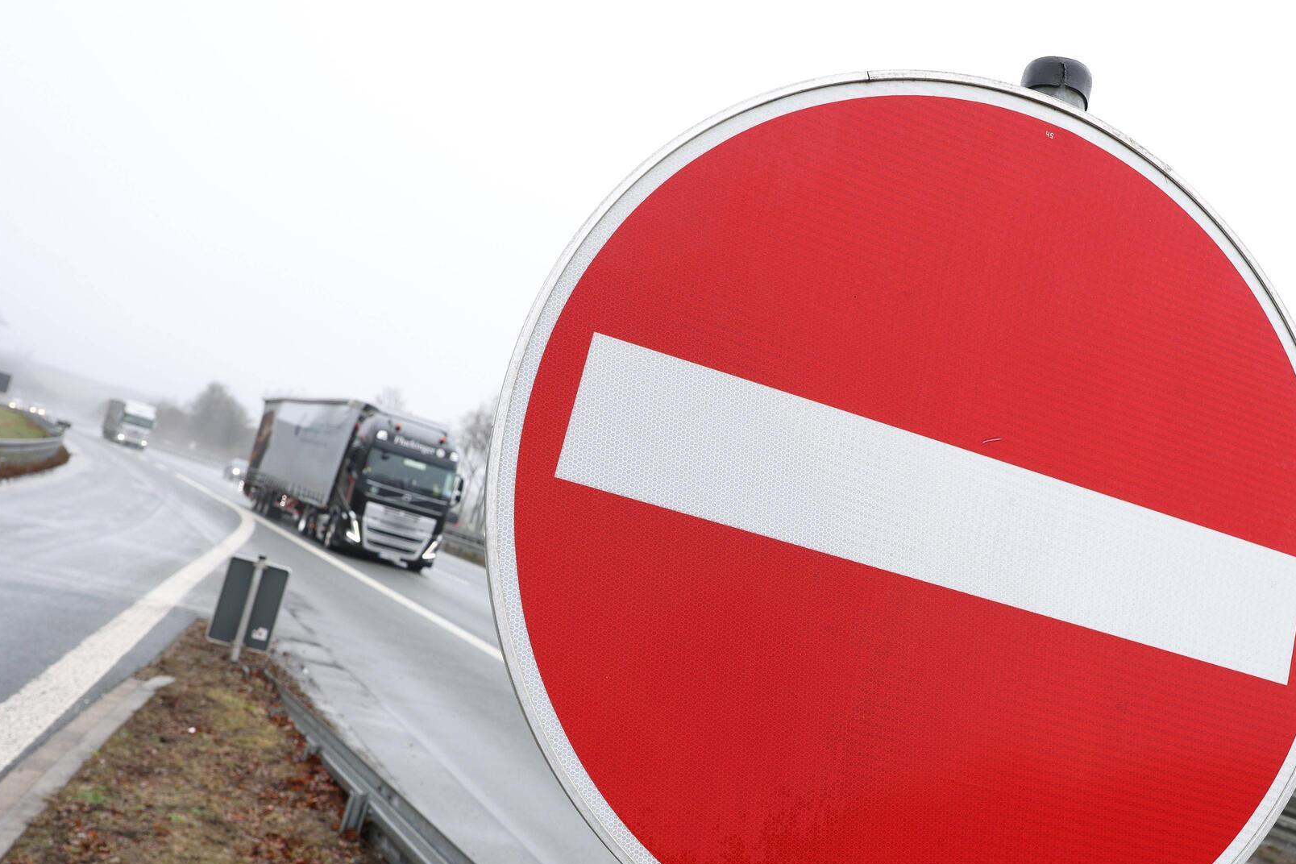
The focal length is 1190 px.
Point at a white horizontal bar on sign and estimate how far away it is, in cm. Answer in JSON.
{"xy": [924, 508], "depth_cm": 95.6}
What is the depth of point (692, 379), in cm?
93.4
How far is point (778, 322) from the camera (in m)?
0.956
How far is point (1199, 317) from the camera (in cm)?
102.9
